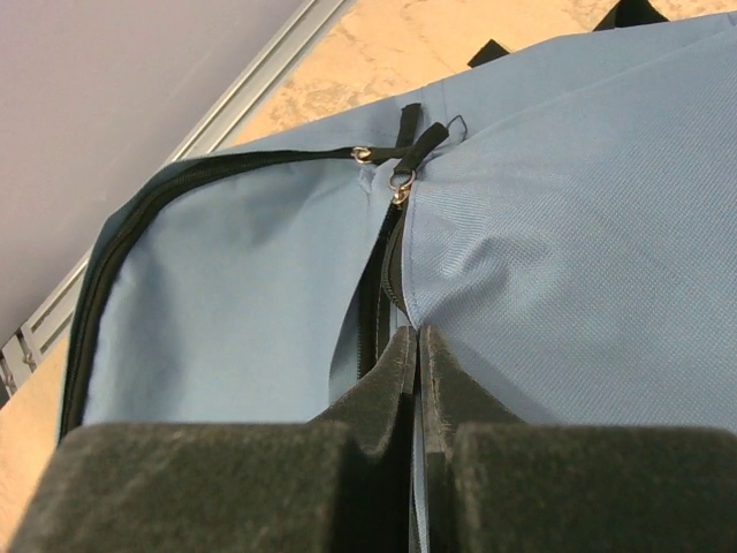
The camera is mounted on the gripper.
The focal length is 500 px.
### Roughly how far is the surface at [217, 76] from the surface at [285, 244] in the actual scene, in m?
0.274

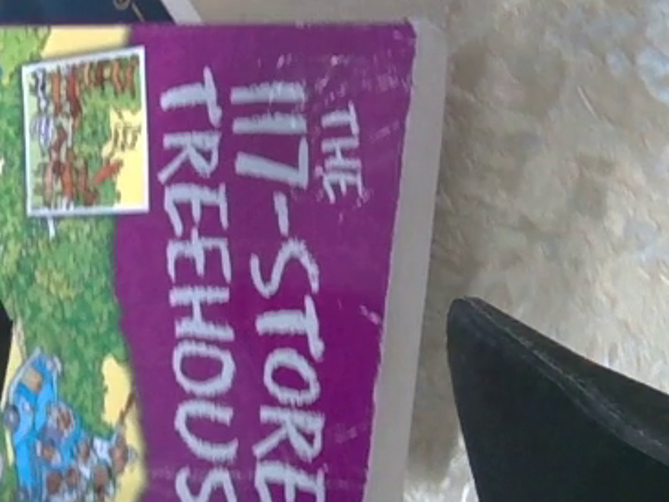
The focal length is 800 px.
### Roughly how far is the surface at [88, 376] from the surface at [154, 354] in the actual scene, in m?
0.020

